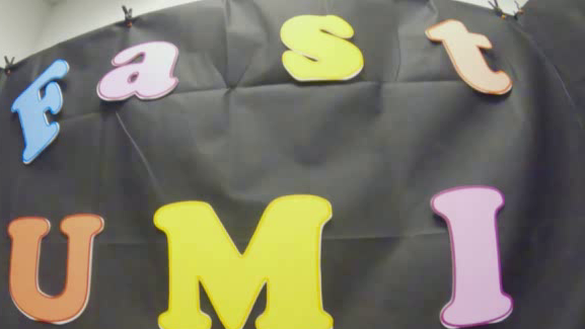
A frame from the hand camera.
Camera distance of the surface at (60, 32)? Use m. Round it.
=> 1.05m
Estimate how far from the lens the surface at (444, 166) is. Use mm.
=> 619mm
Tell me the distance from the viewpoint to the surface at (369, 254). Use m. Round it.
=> 0.57m
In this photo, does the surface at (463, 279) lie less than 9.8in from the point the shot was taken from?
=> no
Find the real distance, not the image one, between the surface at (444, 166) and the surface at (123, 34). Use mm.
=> 941mm
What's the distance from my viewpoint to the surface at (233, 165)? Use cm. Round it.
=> 65cm
